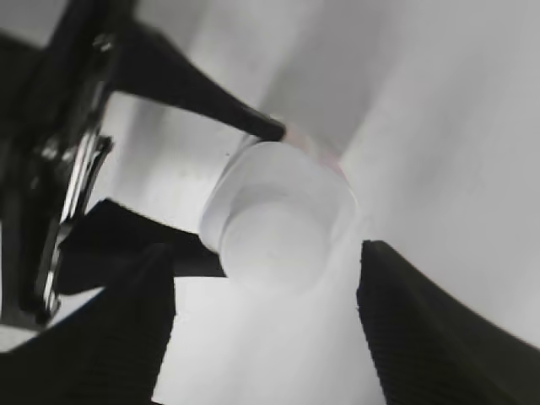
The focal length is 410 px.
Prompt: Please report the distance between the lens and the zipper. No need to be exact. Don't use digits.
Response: not in frame

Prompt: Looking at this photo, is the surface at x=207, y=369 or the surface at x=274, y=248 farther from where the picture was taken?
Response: the surface at x=207, y=369

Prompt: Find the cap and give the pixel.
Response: x=275, y=235

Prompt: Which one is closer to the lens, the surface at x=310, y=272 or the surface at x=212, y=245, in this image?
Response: the surface at x=310, y=272

